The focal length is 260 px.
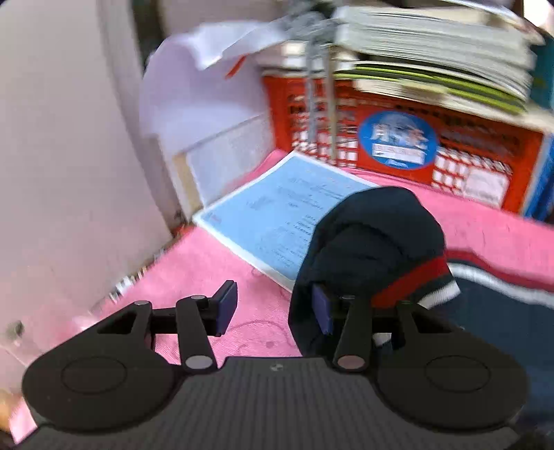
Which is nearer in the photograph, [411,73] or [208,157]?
[411,73]

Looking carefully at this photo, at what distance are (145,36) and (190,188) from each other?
0.192m

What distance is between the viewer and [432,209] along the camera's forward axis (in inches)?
10.19

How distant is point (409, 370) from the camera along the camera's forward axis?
0.167ft

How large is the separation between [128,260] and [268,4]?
0.412 metres

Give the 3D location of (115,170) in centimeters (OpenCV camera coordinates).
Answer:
(-15.2, -5.1, 20.8)

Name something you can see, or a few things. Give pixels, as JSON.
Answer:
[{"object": "bunched sleeve cuff", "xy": [377, 242]}]

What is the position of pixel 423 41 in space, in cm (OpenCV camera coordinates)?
(13.8, -17.0, 16.7)

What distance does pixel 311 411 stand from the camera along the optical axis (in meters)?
0.042

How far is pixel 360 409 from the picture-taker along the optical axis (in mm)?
42

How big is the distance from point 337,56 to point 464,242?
0.786 ft

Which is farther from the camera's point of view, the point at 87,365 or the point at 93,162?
the point at 93,162

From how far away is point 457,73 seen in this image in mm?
159

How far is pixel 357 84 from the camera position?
21.4 centimetres

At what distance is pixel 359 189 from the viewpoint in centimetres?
30.6

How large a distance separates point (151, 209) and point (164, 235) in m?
0.036

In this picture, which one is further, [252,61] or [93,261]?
[252,61]

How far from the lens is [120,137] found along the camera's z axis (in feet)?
0.665
